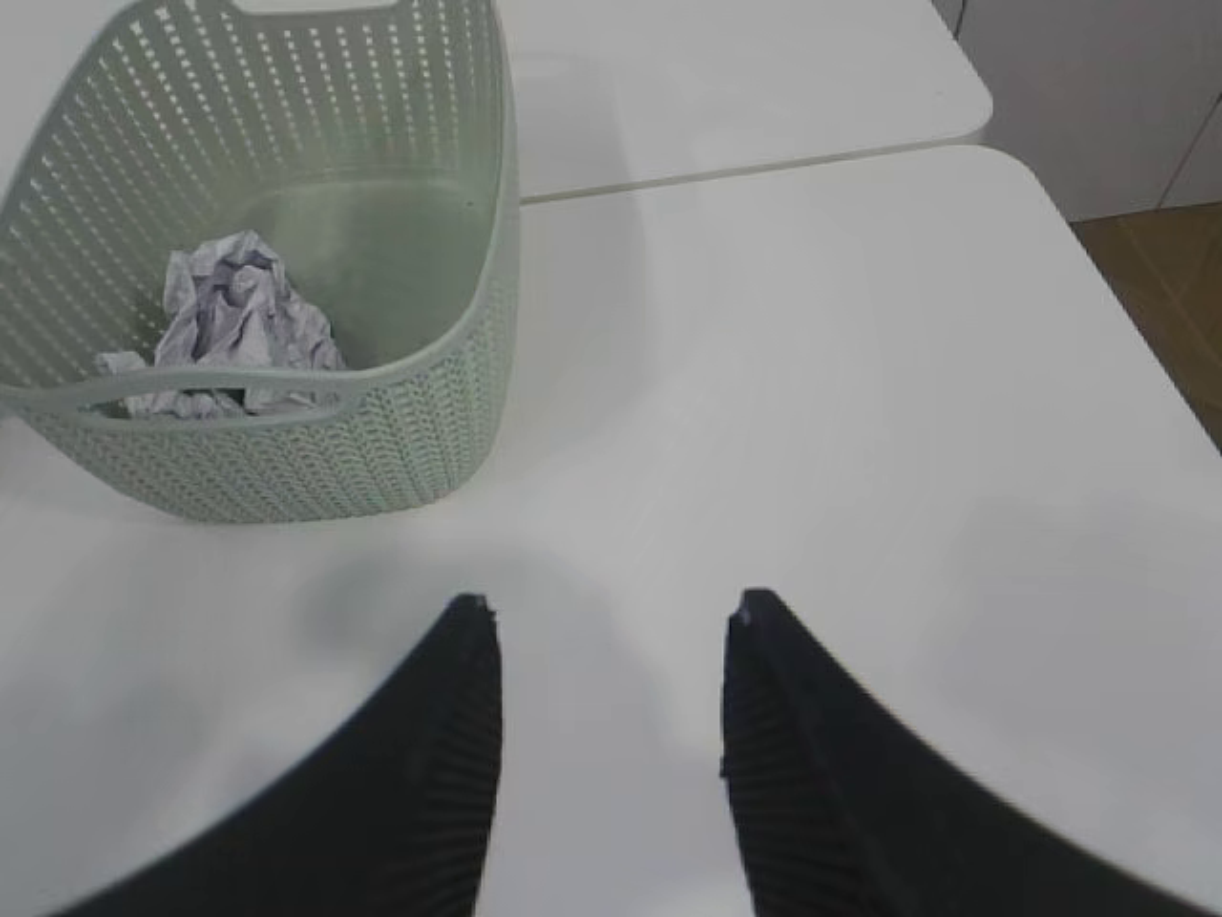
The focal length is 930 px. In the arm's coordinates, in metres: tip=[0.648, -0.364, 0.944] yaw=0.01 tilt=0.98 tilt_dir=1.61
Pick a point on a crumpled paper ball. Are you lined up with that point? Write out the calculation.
Crumpled paper ball: at (230, 323)
Where the gripper would land if lowered vertically: (625, 828)
Offset right in the picture: about -0.133 m
Offset up in the picture: about 0.160 m
Picture right, in the arm's axes = (cos(yaw), sin(yaw)) = (cos(0.01), sin(0.01)) = (1.000, 0.010)
Picture up, in the arm's axes = (-sin(yaw), cos(yaw)) = (-0.010, 1.000)
Move = offset right * picture right + offset up * picture up = -0.133 * (1.000, 0.010) + 0.160 * (-0.010, 1.000) = (-0.135, 0.159) m
Target = tip + move = (0.648, -0.364) + (-0.135, 0.159) = (0.513, -0.205) m
Length of the move = sqrt((-0.135)^2 + 0.159^2) = 0.209 m
Lined up (within 0.02 m)? 0.209 >= 0.02, so no
